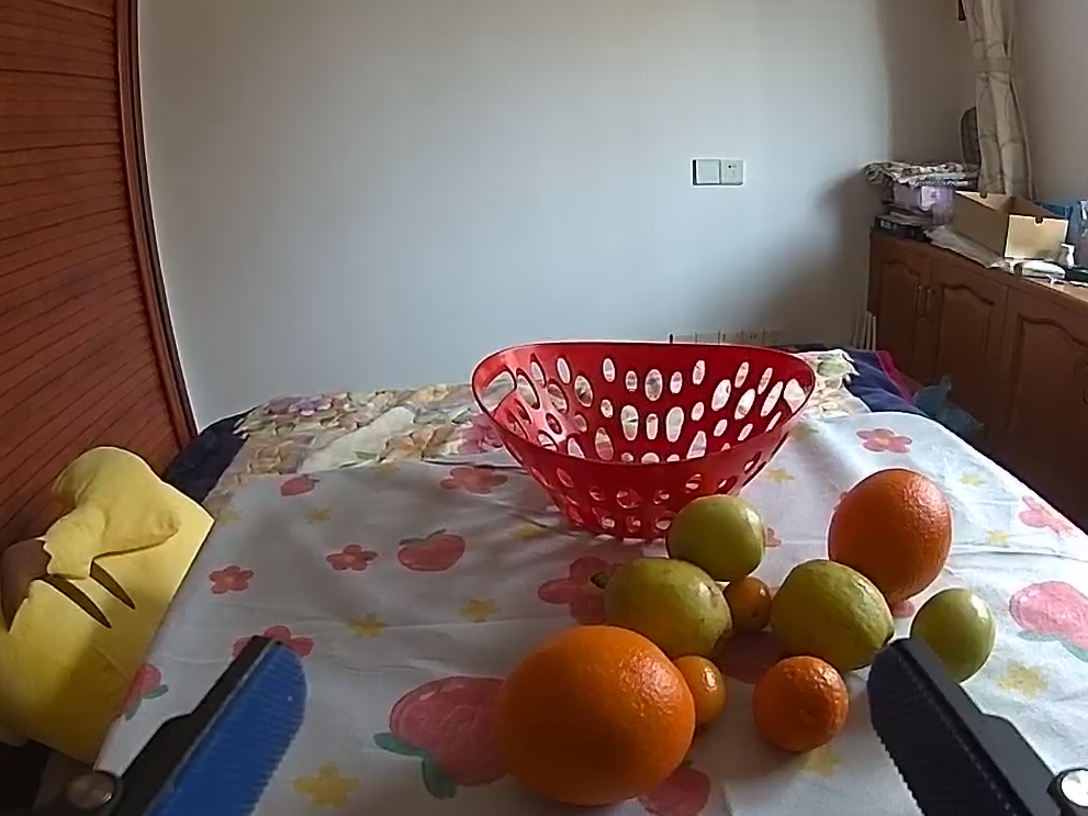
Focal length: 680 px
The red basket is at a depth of 585 mm.
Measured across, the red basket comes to 178 mm.
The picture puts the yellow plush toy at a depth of 437 mm.
